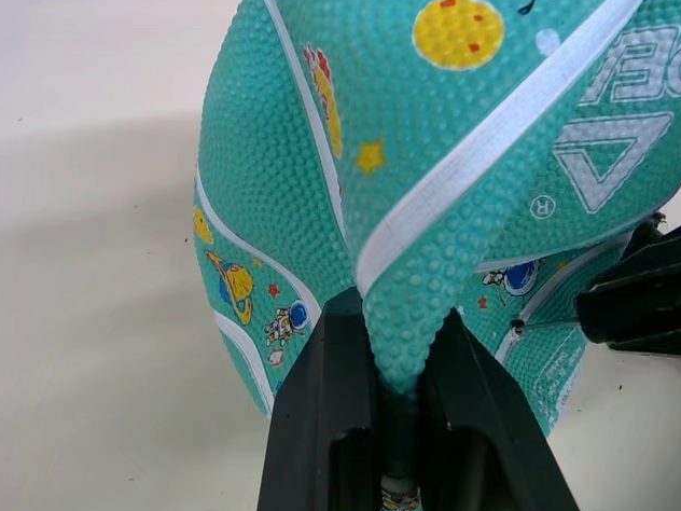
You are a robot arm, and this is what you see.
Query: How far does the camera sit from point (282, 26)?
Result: Roughly 93 mm from the viewpoint.
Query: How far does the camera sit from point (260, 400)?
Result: Roughly 143 mm from the viewpoint.
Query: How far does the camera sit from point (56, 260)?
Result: Roughly 200 mm from the viewpoint.
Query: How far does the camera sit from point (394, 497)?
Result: Roughly 71 mm from the viewpoint.
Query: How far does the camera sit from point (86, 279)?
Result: Roughly 197 mm from the viewpoint.
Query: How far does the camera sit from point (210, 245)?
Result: Roughly 133 mm from the viewpoint.
